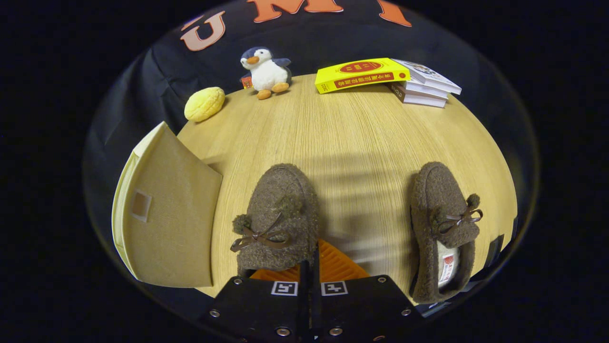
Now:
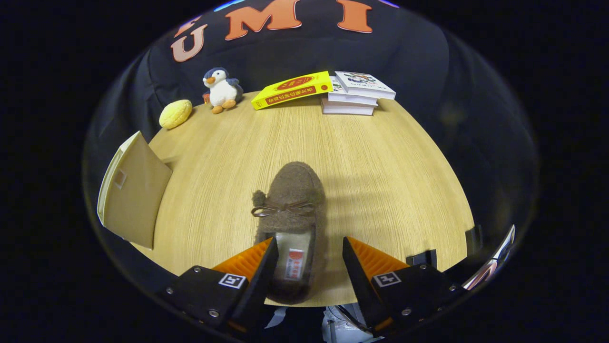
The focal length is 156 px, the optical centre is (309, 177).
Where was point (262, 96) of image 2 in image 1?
[327, 78]
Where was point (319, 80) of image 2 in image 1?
[392, 67]
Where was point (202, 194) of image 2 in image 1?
hidden
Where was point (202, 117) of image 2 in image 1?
[244, 105]
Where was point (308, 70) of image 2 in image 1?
[360, 56]
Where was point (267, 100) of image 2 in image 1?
[336, 83]
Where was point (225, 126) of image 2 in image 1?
[286, 113]
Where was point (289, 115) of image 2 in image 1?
[368, 101]
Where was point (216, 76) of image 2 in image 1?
[259, 56]
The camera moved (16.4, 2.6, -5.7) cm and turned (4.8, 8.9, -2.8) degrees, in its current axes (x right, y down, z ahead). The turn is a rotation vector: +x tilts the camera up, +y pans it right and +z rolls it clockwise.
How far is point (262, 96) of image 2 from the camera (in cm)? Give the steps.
Same point in image 1: (327, 78)
Lens distortion: too large to triangulate
Estimated depth ≈ 43.4 cm
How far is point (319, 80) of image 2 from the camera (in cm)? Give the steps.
Same point in image 1: (392, 67)
Lens distortion: too large to triangulate
Estimated depth ≈ 38.2 cm
